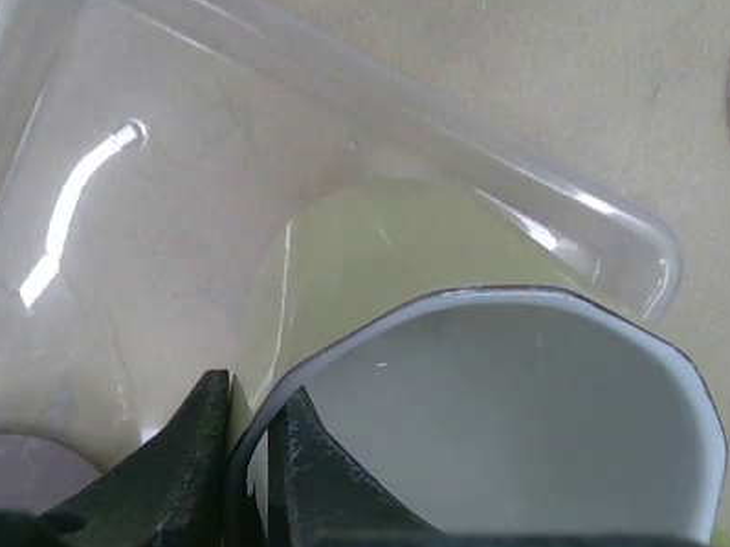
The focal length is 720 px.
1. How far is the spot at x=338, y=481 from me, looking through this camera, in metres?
0.087 metres
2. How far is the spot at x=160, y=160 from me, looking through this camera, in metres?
0.239 metres
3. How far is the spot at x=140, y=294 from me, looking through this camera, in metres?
0.250 metres
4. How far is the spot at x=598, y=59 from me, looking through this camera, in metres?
0.255 metres
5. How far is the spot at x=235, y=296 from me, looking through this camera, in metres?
0.256 metres
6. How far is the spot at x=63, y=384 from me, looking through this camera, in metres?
0.254 metres
